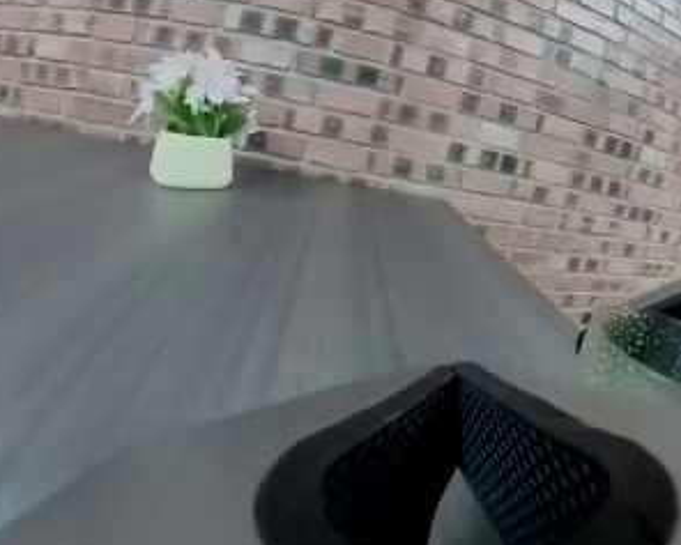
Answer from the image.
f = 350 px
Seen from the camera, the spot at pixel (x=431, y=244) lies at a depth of 0.482 m.
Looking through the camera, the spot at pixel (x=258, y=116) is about 0.715 m away.
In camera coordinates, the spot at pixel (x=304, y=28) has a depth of 0.629 m.
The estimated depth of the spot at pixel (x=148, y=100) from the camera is 0.472 m.
